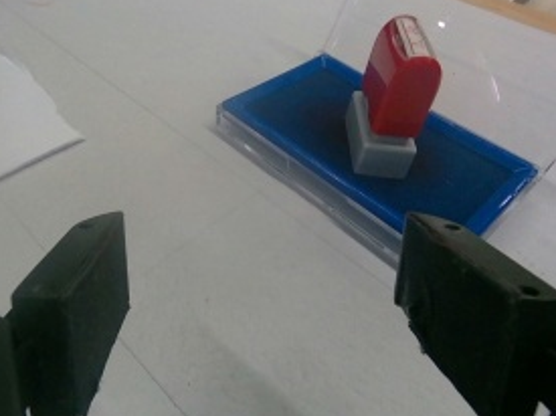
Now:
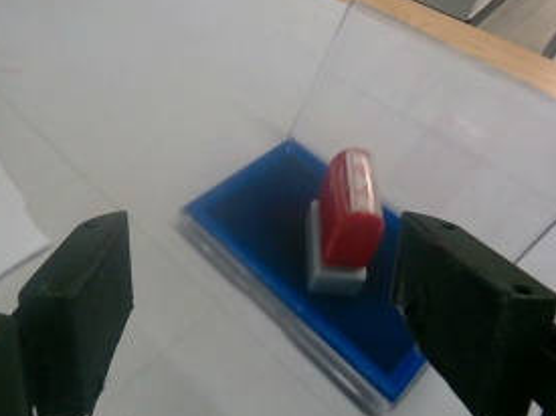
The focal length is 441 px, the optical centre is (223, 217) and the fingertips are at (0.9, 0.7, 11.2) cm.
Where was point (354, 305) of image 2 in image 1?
[405, 184]
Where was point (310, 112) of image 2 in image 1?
[342, 28]
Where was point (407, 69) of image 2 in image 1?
out of view
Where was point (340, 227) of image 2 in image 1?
[393, 85]
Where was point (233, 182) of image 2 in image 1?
[270, 84]
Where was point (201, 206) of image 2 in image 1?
[239, 103]
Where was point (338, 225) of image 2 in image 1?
[389, 87]
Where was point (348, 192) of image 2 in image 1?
[402, 45]
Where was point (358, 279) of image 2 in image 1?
[409, 152]
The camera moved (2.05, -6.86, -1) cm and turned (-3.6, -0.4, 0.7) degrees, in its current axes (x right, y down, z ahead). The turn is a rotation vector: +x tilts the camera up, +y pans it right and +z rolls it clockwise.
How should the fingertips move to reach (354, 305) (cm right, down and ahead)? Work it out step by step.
Same point in image 1: (405, 184)
Lens distortion: small
Corrected for the turn = (405, 184) rotated by (3.6, 0.4, -0.7) degrees = (409, 154)
Parallax in y = 154 − 305 = -151 px
Pixels from centre = 154 − 217 = -63 px
Depth = (focal length × move down − pixels from centre × move ahead) / parallax = (441 × (-6.86) − (-63) × (-1)) / (-151) = (-3025.26 − 63) / (-151) = -3088.26 / (-151) = 20.5 cm
Right of the camera = (x − centre x) × depth / focal length = (354 − 223) × 20.5 / 441 = 6.1 cm
Down from the camera = (y − centre y) × depth / focal length = (305 − 217) × 20.5 / 441 = 4.1 cm
Offset = (right, down, depth) − fingertips = (6.1, 4.1, 20.5) − (0.9, 0.7, 11.2) = (5.2, 3.4, 9.3) cm
If I closed now, would that point be between the fingertips? no
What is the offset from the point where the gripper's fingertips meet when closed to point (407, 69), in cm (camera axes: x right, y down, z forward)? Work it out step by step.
Same point in image 1: out of view, so can't triangulate
Depth ≈ 24.1 cm
Right of the camera = (x − centre x) × depth / focal length = (407 − 223) × 24.1 / 441 = 10.1 cm
Down from the camera = (y − centre y) × depth / focal length = (69 − 217) × 24.1 / 441 = -8.1 cm
Offset = (right, down, depth) − fingertips = (10.1, -8.1, 24.1) − (0.9, 0.7, 11.2) = (9.2, -8.8, 12.9) cm
If I closed now, would that point be between the fingertips? no
